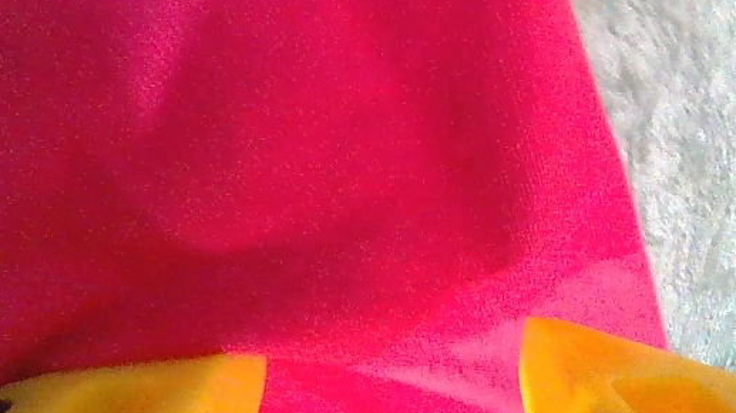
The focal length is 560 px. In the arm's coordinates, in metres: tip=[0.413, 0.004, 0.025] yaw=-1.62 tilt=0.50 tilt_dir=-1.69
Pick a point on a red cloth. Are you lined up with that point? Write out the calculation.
Red cloth: pixel (255, 94)
Where the gripper would land: (361, 313)
Gap right in the image ≈ -0.014 m
Gap up in the image ≈ 0.045 m
Image right, in the arm's axes = (cos(yaw), sin(yaw)) = (cos(-1.62), sin(-1.62)) = (-0.049, -0.999)
Image up, in the arm's axes = (-sin(yaw), cos(yaw)) = (0.999, -0.049)
Move = gap right * image right + gap up * image up = -0.014 * (-0.049, -0.999) + 0.045 * (0.999, -0.049) = (0.046, 0.012) m
Target = tip + move = (0.413, 0.004) + (0.046, 0.012) = (0.459, 0.016) m
Distance to move = sqrt(0.046^2 + 0.012^2) = 0.048 m
Lined up (within 0.02 m)? 0.048 >= 0.02, so no
